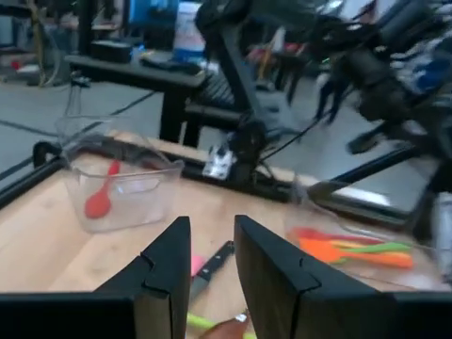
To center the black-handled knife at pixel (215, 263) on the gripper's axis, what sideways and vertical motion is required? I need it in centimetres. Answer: right: 3.7 cm, down: 21.3 cm
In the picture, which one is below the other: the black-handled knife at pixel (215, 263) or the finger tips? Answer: the black-handled knife at pixel (215, 263)
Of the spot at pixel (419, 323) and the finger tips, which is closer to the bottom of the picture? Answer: the spot at pixel (419, 323)
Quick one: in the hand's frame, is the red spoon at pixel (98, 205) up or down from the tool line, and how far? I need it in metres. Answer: down: 0.143 m
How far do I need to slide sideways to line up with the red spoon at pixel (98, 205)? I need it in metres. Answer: left: 0.133 m
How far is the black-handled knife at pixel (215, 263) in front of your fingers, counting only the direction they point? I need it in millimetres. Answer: about 266 mm
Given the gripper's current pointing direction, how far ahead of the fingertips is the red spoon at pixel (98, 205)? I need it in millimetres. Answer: about 307 mm
